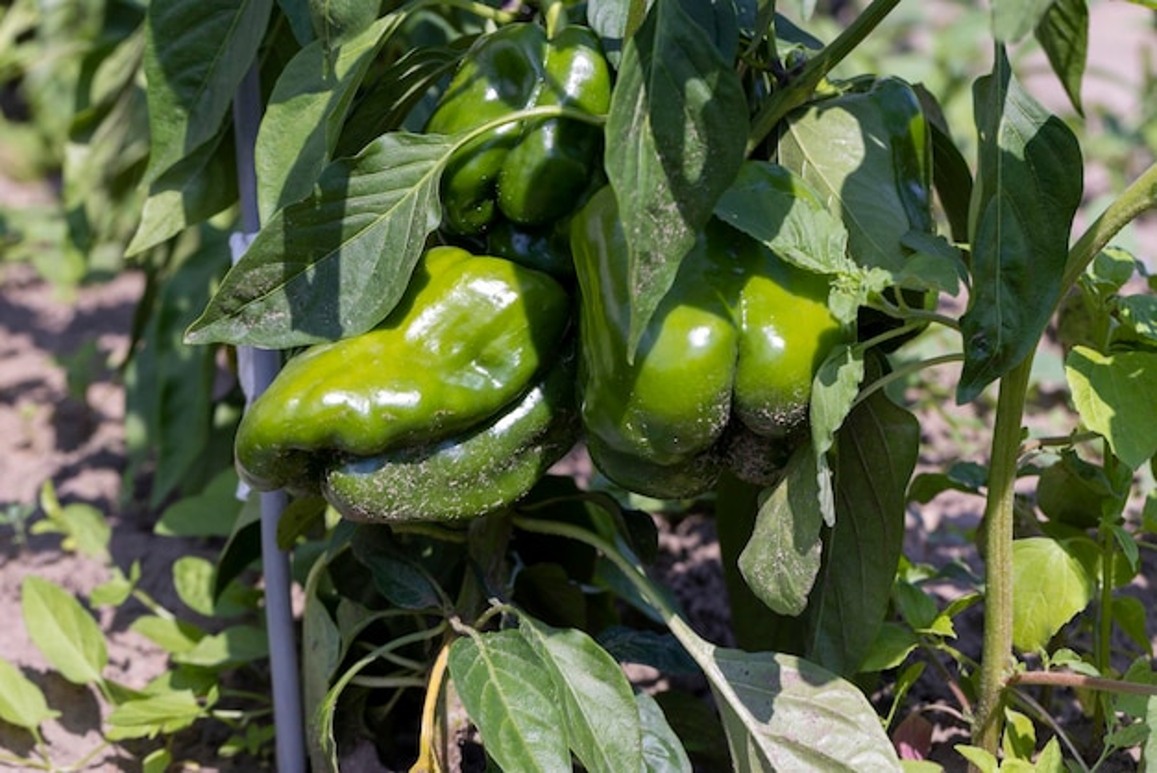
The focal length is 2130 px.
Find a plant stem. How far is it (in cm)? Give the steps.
Pixel: (998, 557)
Opposite edges: (987, 749), (1013, 368)
Apparent size = √((1013 - 987)² + (749 - 368)²) = 382 px
Physical size ≈ 12.0 cm
Depth = focal length · physical size / apparent size = 2130 · 12.0 / 382 = 66.9 cm
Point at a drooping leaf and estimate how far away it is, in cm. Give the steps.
Pixel: (1015, 228)
Opposite edges: (974, 398), (1000, 50)
Apparent size = √((1000 - 974)² + (398 - 50)²) = 349 px
Physical size ≈ 10.2 cm
Depth = focal length · physical size / apparent size = 2130 · 10.2 / 349 = 62.3 cm
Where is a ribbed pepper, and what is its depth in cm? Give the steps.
Pixel: (409, 370)
Opposite edges: (239, 466), (560, 289)
Apparent size = √((560 - 239)² + (466 - 289)²) = 367 px
Physical size ≈ 11.6 cm
Depth = focal length · physical size / apparent size = 2130 · 11.6 / 367 = 67.3 cm
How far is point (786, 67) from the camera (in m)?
0.684
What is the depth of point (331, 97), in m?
0.687
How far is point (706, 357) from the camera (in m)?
0.639
